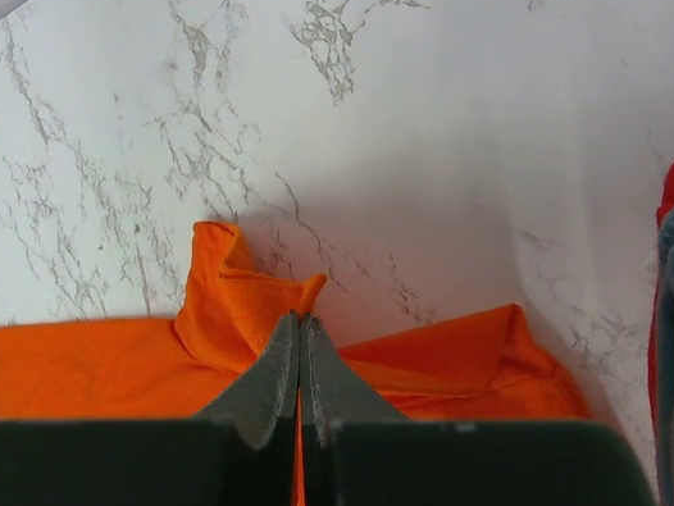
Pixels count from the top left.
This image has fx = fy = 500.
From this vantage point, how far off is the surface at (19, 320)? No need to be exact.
around 37 cm
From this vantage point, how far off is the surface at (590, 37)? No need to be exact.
around 19 cm
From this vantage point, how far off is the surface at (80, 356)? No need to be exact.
around 34 cm
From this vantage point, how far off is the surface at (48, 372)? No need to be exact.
around 35 cm
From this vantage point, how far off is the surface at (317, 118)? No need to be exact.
around 24 cm
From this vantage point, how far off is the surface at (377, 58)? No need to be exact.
around 23 cm
